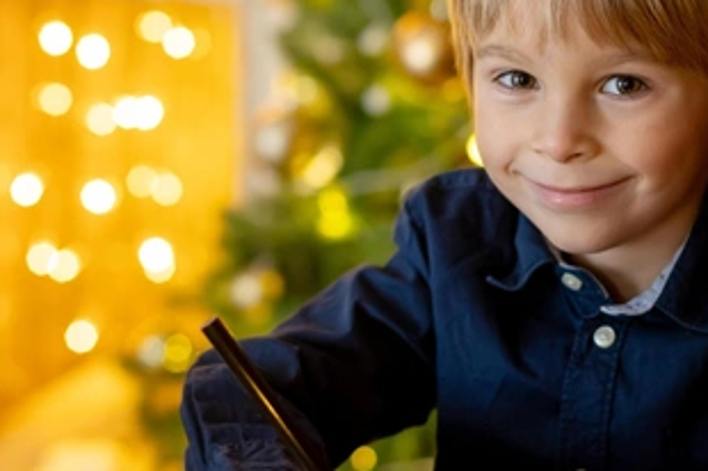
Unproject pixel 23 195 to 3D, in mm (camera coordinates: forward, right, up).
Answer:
(3381, -610, 74)

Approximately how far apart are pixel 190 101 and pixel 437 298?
207 cm

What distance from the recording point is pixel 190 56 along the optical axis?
3257 millimetres

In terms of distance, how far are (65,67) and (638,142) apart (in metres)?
2.35

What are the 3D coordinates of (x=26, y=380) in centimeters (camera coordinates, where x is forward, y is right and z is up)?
(353, -63, -28)

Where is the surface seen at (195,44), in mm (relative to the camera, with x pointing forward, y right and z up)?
(3254, -283, 341)

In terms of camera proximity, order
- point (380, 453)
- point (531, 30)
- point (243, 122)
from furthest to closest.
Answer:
point (243, 122) → point (380, 453) → point (531, 30)

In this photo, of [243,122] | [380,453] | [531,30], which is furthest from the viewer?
[243,122]

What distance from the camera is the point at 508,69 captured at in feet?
3.72

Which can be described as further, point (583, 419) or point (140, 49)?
point (140, 49)

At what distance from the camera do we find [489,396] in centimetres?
124

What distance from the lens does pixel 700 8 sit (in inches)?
43.9

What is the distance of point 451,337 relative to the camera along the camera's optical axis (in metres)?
1.26

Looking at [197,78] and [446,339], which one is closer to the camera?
[446,339]

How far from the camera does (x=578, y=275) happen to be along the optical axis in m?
1.22

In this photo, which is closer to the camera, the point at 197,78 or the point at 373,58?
the point at 373,58

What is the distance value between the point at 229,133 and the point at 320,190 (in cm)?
85

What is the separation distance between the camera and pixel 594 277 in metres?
1.22

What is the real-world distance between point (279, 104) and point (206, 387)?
160 centimetres

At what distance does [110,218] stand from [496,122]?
7.55 feet

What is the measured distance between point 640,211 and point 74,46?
2.32 metres

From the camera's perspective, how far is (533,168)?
1.13 meters

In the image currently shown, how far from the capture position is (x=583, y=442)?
1222 millimetres
